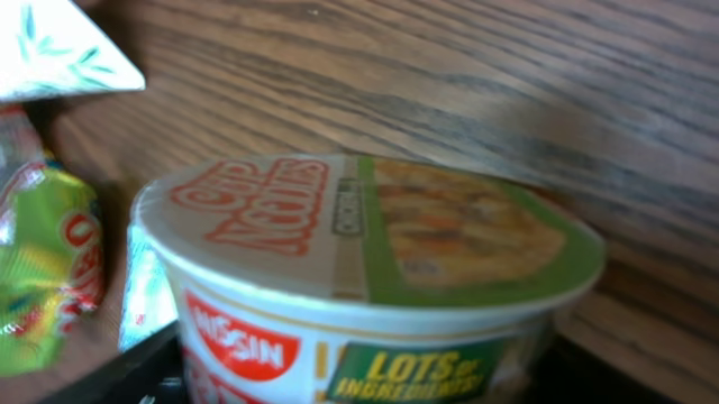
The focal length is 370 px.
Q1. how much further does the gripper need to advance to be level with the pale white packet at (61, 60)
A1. 12.2 centimetres

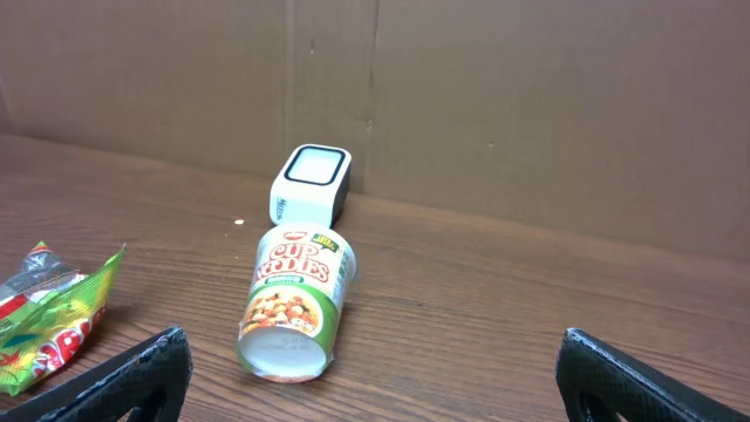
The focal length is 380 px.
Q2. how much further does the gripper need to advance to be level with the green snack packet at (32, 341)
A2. 13.9 centimetres

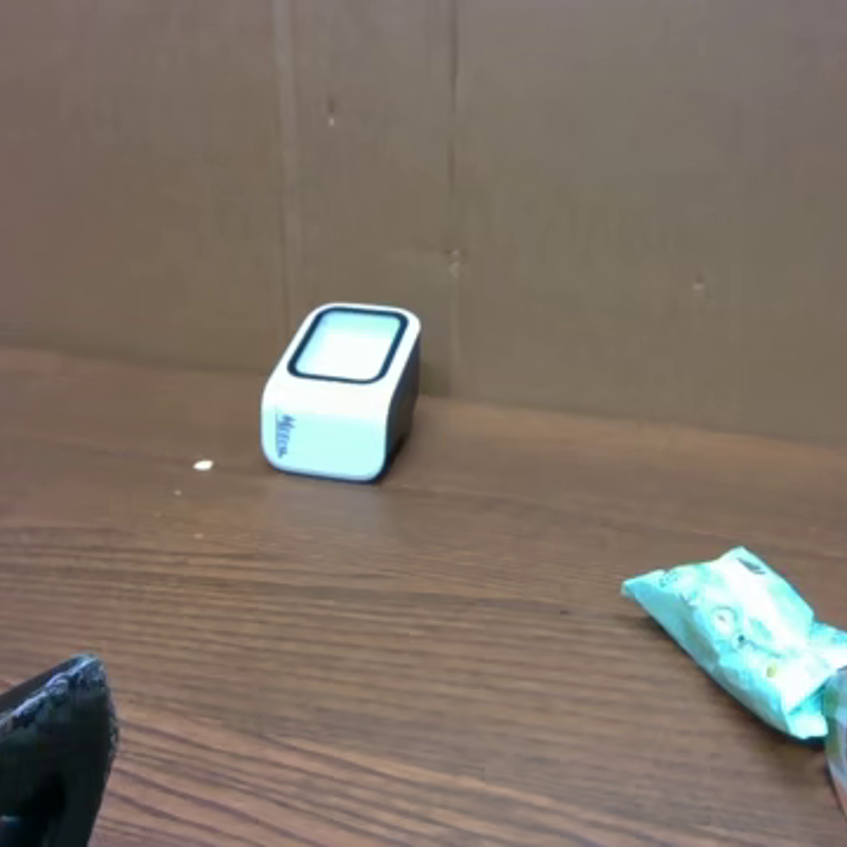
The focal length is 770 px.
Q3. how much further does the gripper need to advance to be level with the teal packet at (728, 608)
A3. 21.5 centimetres

